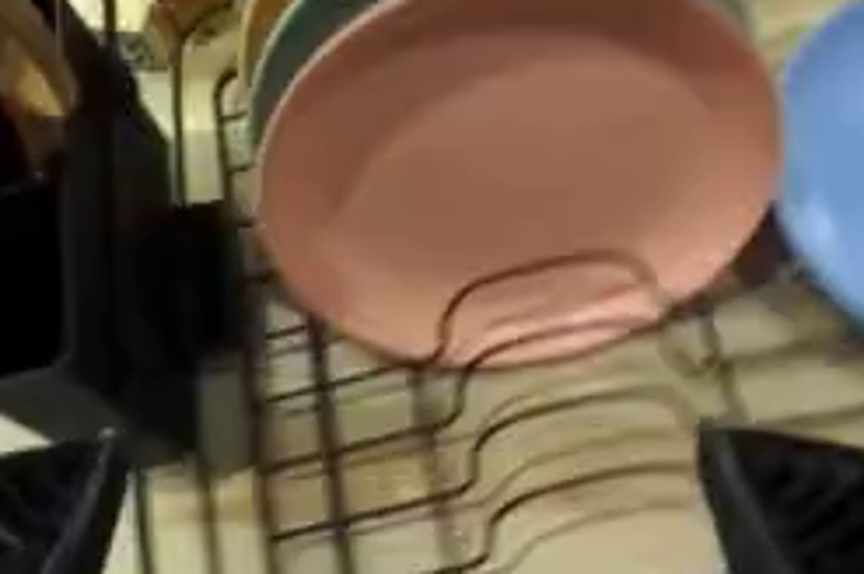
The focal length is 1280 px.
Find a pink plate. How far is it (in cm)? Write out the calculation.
Location: (522, 155)
Opposite edges: (260, 159), (778, 159)
Size in pixels = 778 - 260 = 518 px
Physical size ≈ 17.3 cm
Depth = focal length * physical size / size in pixels = 1280 * 17.3 / 518 = 42.7 cm
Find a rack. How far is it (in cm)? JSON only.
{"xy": [404, 495], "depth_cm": 48.0}
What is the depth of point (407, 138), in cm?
42.8
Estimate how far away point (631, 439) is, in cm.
47.4
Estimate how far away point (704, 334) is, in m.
0.485
